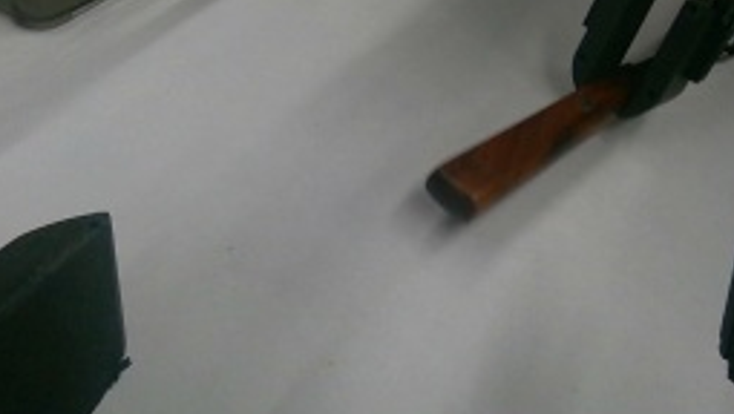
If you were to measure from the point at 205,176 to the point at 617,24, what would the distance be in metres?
0.133

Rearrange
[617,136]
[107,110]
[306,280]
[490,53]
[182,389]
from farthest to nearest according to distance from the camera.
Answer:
[490,53] → [617,136] → [107,110] → [306,280] → [182,389]

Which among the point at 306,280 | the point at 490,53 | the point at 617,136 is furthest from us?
the point at 490,53

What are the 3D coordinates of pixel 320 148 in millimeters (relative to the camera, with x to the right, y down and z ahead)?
(-14, -18, 184)

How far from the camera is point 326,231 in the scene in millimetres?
165

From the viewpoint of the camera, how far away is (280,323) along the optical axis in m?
0.147

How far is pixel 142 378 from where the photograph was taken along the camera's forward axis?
0.135m

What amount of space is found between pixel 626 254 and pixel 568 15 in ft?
0.386

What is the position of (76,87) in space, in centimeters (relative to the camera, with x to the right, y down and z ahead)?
(-8.9, -3.7, 18.9)

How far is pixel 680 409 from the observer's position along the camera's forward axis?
145 millimetres

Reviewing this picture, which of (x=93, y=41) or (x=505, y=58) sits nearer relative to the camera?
(x=93, y=41)

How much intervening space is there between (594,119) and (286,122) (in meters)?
0.095

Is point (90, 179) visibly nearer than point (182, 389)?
No

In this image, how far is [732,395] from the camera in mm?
148

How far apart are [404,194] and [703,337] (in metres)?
0.085

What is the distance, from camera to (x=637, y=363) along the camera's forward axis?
0.151 m

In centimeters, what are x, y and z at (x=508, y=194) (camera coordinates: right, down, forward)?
(4.1, -0.4, 18.2)

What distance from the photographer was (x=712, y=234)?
0.595 feet

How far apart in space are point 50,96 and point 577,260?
159 millimetres

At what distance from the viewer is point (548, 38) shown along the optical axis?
0.235m

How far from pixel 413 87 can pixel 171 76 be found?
0.078 m

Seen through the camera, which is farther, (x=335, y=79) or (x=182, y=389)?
(x=335, y=79)

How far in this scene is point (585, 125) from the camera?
19.1 cm
